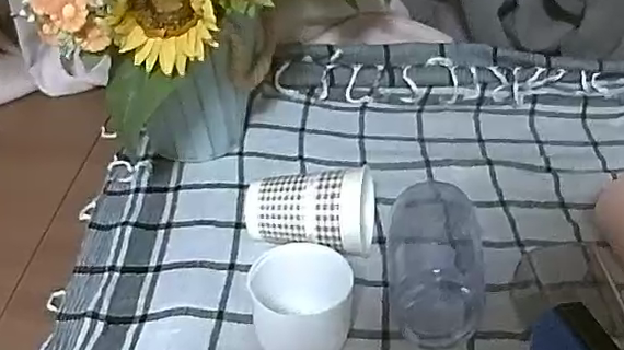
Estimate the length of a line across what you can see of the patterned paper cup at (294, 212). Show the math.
True size ≈ 10.3 cm
Opposite edges: (243, 212), (376, 212)
Apparent size = 376 - 243 = 133 px
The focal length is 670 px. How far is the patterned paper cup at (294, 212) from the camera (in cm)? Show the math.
Distance from the camera = focal length · true size / apparent size = 670 · 10.3 / 133 = 51.9 cm
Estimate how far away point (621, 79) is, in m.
0.69
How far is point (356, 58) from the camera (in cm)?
72.8
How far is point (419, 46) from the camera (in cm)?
72.8
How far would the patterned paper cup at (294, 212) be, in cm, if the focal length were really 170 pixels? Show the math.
Distance from the camera = focal length · true size / apparent size = 170 · 10.3 / 133 = 13.2 cm
